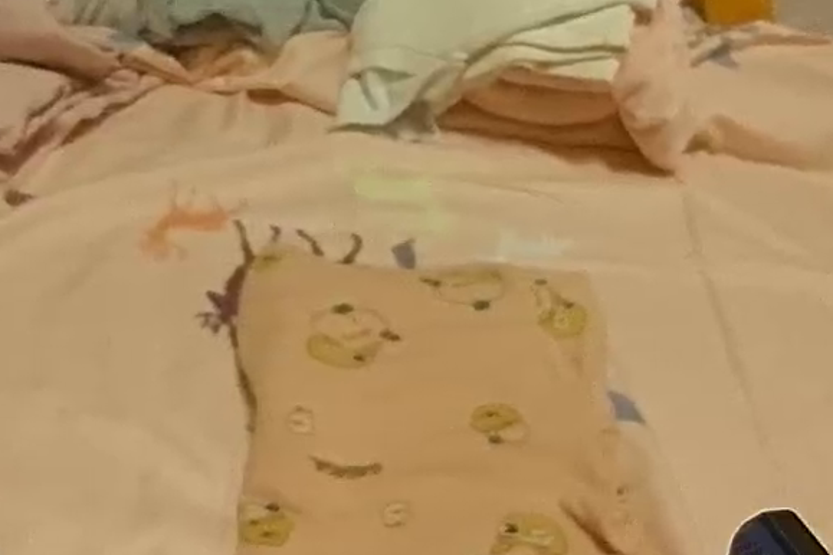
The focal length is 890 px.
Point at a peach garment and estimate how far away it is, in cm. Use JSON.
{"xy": [435, 455], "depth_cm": 41.2}
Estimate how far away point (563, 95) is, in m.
0.66
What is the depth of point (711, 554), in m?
0.39
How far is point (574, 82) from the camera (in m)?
0.64
